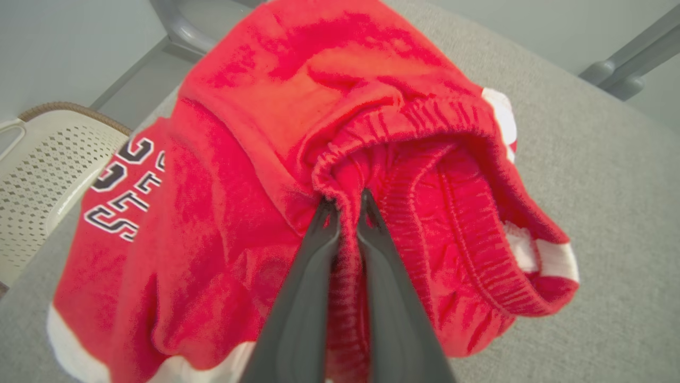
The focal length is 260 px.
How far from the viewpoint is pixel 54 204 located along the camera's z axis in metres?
0.42

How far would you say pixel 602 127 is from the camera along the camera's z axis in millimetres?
195

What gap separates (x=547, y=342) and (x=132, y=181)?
23.4 centimetres

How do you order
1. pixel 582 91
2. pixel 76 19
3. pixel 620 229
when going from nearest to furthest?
pixel 620 229 < pixel 582 91 < pixel 76 19

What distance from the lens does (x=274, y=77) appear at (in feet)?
0.44

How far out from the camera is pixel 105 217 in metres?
0.12

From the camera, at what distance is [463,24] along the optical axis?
0.749 ft

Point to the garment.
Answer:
(255, 159)

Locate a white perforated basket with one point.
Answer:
[42, 171]

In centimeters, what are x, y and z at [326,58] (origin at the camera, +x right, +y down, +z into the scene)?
(-0.7, -6.6, 13.8)

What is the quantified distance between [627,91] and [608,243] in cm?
52.0

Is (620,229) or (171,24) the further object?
(171,24)

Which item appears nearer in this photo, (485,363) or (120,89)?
(485,363)

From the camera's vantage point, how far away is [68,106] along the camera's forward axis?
379 millimetres

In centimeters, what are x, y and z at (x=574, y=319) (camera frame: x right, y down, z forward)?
(12.9, 7.6, 13.6)

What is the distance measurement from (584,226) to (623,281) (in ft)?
0.12

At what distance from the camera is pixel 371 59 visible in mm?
135

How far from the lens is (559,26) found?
43.0cm

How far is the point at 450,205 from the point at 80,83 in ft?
1.96
